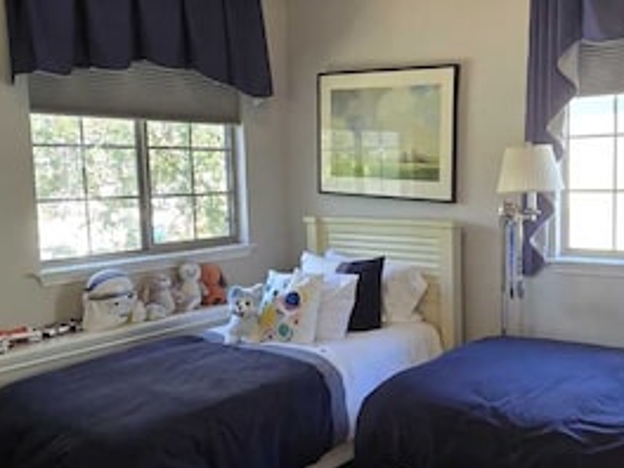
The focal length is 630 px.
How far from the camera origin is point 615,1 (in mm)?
2503

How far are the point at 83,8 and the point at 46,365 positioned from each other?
1.56 meters

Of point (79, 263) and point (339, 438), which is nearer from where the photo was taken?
point (339, 438)

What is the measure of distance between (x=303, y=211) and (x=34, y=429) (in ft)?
6.87

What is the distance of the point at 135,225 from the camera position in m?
3.47

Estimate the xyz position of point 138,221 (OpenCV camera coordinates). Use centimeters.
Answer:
(-84, -7, 348)

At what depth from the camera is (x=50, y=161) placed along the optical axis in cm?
314

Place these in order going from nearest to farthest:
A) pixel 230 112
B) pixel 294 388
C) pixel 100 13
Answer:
pixel 294 388
pixel 100 13
pixel 230 112

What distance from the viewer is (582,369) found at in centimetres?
229

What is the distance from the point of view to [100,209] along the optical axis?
333 centimetres

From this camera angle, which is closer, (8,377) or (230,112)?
(8,377)

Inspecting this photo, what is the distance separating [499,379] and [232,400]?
0.97 m

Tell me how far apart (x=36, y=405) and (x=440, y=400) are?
55.9 inches

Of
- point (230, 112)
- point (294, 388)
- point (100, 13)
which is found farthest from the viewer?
point (230, 112)

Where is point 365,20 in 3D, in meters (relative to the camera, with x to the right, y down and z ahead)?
(0.34, -1.22, 3.58)

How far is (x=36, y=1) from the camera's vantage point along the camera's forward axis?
289cm

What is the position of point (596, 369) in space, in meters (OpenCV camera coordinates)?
(1.11, 0.53, 2.28)

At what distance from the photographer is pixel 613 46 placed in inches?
104

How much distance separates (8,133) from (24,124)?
0.26 ft

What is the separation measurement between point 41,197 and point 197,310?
894 mm

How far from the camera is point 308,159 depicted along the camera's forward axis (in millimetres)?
3959

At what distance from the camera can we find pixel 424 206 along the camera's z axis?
11.2 feet

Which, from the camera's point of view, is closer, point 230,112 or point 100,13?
point 100,13
